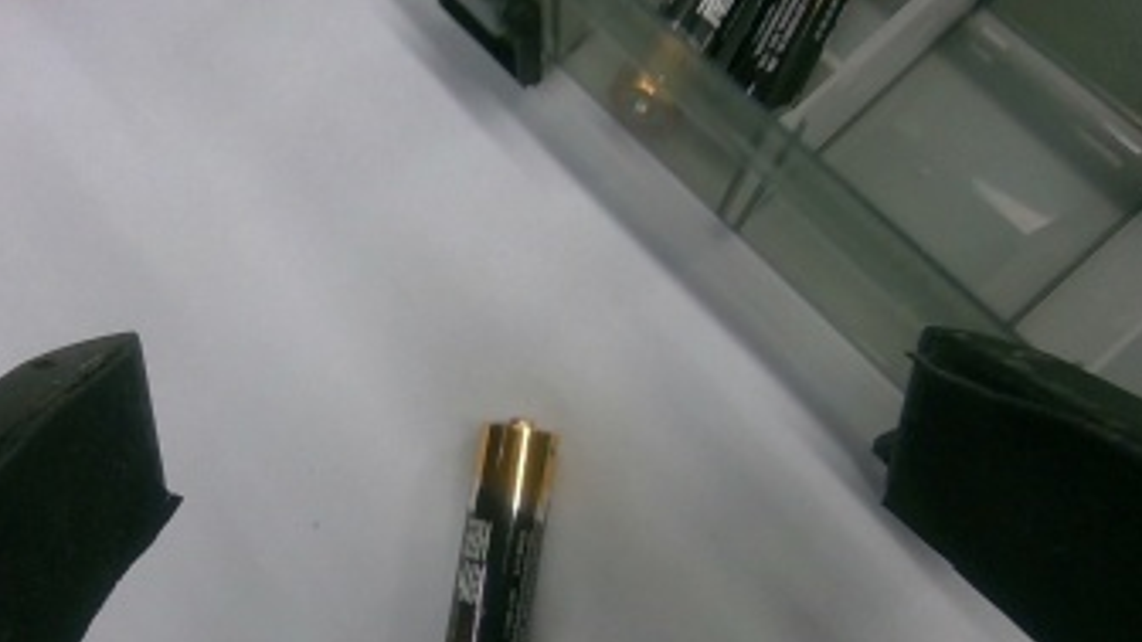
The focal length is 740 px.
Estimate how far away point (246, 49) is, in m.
0.159
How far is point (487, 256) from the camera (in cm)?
14.4
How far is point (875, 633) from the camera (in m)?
0.125
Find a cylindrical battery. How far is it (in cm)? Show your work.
Position in the image: (487, 636)
Opposite edges: (461, 562), (535, 574)
Apparent size = √((535 - 461)² + (574 - 562)²) = 75 px
True size ≈ 1.3 cm
Distance from the camera = focal length × true size / apparent size = 740 × 1.3 / 75 = 12.8 cm
